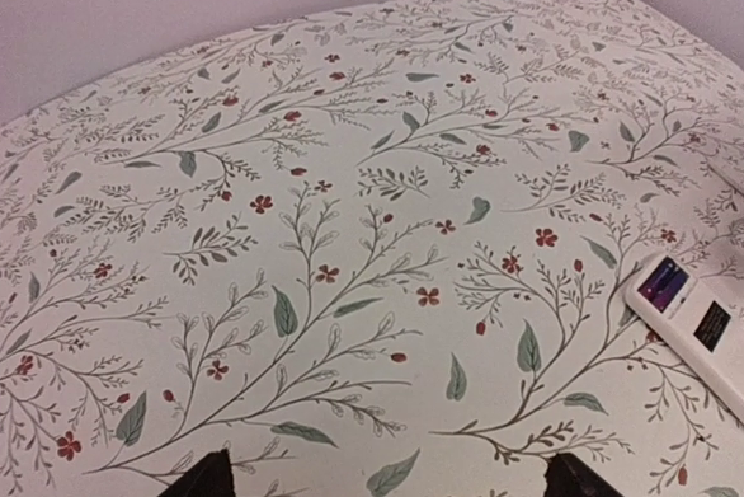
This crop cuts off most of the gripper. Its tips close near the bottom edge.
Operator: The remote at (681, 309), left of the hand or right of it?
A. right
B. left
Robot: A
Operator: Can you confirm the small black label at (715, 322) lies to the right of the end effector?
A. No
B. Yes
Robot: B
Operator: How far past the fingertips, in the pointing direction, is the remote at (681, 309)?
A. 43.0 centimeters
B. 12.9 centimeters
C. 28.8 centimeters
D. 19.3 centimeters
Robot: B
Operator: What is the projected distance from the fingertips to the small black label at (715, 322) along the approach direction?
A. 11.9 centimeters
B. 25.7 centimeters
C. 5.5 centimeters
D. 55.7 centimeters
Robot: A
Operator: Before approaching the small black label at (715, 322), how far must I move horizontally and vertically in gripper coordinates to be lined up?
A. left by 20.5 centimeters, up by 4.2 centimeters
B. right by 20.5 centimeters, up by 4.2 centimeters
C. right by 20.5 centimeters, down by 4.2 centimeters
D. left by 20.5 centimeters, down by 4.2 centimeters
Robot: C
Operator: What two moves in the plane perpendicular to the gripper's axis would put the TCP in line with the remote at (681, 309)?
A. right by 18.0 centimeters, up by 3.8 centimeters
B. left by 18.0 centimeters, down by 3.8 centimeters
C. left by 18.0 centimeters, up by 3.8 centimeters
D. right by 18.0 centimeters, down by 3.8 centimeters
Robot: D
